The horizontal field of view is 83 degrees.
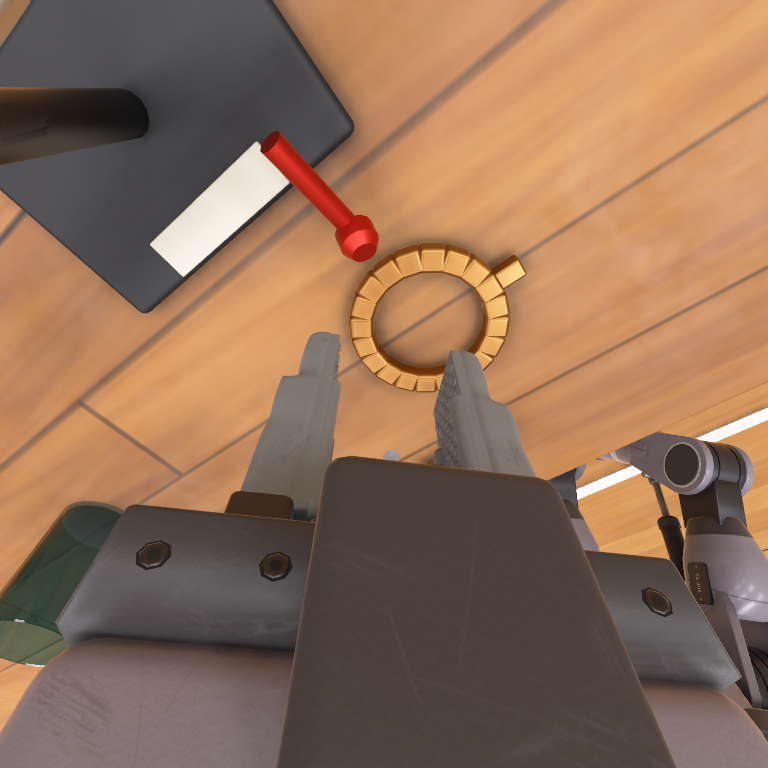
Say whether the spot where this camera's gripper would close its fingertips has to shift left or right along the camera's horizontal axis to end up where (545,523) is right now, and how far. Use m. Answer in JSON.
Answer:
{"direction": "right", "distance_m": 0.017}

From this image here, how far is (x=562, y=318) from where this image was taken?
11.63 inches

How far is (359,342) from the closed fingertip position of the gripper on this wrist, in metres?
0.137

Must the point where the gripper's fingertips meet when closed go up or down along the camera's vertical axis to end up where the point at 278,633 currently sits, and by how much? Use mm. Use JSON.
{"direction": "down", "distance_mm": 37}

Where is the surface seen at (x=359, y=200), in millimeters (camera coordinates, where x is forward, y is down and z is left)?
(253, -107, 14)

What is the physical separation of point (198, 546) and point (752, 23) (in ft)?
1.045

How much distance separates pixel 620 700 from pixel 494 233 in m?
0.260

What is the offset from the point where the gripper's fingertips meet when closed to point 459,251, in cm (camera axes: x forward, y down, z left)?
(10.1, -7.6, -4.3)

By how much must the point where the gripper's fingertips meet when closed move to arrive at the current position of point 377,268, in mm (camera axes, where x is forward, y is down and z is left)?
(106, -67, 6)

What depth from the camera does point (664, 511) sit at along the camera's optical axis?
896 millimetres

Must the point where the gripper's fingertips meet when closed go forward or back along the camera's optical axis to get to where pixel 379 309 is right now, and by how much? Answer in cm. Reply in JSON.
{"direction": "forward", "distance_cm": 13.4}

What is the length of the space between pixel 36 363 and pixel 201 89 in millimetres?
235

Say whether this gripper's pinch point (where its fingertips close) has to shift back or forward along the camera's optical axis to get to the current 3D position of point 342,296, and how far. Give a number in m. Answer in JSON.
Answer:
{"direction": "forward", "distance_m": 0.129}

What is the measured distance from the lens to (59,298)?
0.289 meters

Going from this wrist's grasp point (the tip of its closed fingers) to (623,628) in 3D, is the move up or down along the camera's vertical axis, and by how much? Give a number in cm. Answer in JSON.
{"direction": "down", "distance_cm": 4.0}

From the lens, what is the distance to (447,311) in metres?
0.293

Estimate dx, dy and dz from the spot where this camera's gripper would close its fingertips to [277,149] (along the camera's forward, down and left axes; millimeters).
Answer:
(28, -97, 48)

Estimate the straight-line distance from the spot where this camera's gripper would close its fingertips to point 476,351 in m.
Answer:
0.153

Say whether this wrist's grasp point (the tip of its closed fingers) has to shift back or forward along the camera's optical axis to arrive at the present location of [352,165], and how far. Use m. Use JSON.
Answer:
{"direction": "forward", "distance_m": 0.085}

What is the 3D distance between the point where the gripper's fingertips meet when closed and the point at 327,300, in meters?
0.146
